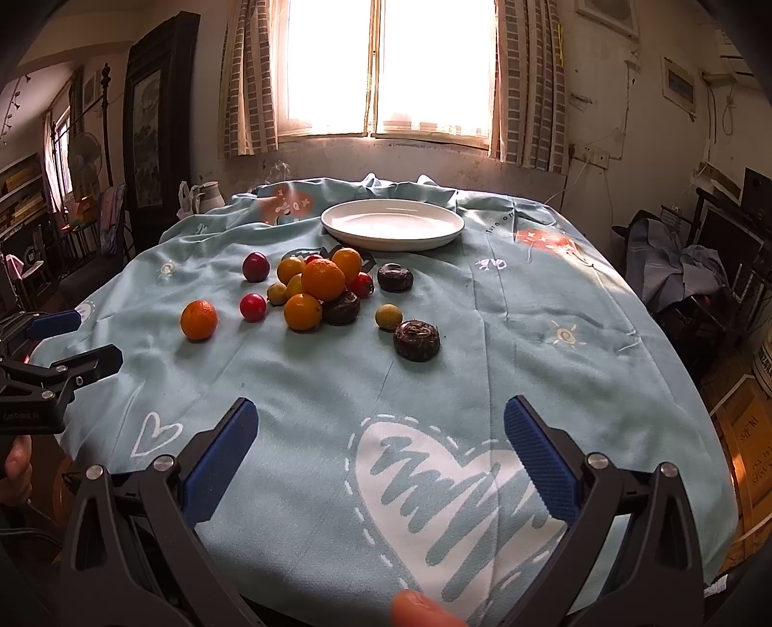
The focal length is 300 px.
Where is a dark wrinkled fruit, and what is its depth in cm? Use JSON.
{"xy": [416, 340], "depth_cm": 26.4}
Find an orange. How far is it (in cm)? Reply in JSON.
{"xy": [199, 316], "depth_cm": 26.7}
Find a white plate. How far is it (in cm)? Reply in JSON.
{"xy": [390, 225], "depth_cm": 54.1}
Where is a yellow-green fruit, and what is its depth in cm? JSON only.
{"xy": [387, 314], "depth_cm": 29.7}
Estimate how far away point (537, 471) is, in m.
0.079
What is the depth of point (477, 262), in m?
0.431
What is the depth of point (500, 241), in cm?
47.1
